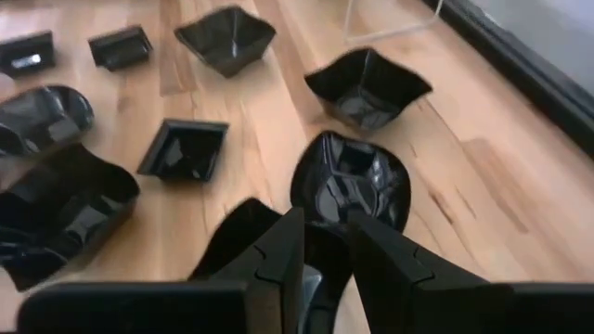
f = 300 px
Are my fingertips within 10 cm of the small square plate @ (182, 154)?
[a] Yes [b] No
b
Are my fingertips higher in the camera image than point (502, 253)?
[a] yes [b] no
a
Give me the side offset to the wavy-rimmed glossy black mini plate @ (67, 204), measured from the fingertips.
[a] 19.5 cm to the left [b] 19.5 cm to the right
a
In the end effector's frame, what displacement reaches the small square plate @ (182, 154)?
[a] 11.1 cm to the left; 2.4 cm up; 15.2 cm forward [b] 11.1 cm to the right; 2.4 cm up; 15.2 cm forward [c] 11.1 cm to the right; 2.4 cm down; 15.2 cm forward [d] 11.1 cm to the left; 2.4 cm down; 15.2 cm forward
d
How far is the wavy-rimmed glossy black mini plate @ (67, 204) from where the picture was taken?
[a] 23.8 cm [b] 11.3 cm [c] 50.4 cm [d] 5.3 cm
a
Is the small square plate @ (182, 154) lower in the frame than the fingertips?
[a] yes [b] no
b
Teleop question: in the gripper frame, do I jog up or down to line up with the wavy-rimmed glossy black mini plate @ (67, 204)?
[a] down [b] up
a
